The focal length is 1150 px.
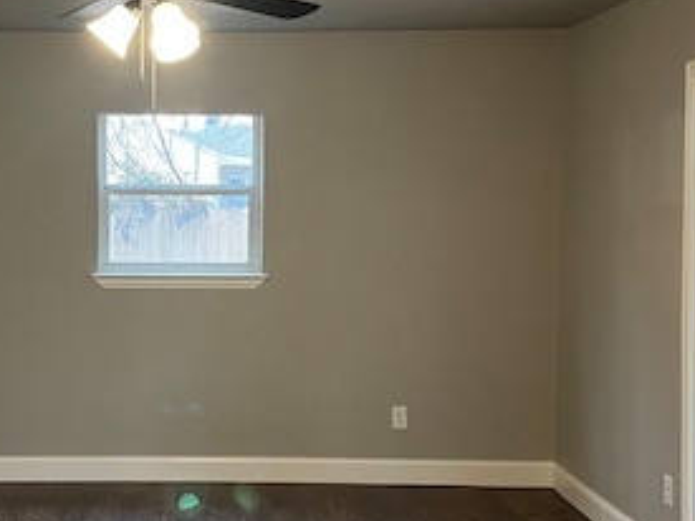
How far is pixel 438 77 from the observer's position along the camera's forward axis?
6311mm

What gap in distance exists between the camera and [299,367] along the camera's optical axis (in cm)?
629

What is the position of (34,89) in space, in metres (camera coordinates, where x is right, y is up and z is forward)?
(-1.67, 0.92, 6.01)

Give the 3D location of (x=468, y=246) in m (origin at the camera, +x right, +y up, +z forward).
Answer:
(0.63, 0.07, 6.37)

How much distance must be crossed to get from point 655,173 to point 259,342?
7.39 ft

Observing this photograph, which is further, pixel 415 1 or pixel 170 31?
pixel 415 1

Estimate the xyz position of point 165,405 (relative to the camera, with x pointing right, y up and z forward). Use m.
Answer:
(-0.99, -0.79, 6.20)

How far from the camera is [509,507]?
6016 millimetres

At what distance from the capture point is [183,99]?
6.14m

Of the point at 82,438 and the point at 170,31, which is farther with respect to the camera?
the point at 82,438

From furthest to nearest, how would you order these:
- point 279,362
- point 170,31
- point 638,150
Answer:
point 279,362 > point 638,150 > point 170,31

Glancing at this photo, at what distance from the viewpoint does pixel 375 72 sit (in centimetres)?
627

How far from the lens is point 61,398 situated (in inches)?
240

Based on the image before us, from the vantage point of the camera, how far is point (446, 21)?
5951 mm

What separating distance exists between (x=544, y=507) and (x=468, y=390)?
28.9 inches

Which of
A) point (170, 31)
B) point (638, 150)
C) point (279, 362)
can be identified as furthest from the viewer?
point (279, 362)

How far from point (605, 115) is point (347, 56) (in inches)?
53.9

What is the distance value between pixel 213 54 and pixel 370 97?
34.3 inches

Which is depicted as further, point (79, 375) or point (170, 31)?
point (79, 375)

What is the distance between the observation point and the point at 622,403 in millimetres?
5493

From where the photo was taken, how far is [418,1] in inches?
210

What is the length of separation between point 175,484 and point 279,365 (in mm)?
852

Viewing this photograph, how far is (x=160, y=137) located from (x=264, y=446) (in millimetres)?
1772
